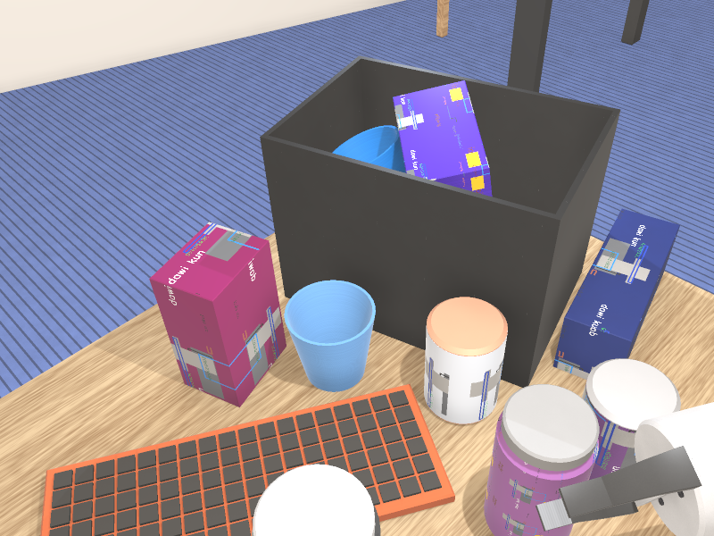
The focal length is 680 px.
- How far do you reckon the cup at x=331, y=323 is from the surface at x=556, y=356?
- Looks like 23.9 cm.
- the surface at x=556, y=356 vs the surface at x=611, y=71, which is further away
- The surface at x=611, y=71 lies farther out.
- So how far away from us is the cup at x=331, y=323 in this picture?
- The camera is 73.5 cm from the cup at x=331, y=323.
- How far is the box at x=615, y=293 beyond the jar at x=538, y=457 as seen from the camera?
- Estimated 20.9 cm.
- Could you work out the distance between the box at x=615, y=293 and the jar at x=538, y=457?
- Looks like 27.1 cm.
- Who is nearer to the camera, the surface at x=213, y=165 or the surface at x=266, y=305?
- That's the surface at x=266, y=305.
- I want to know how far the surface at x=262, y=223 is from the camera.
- It's 202.6 cm away.
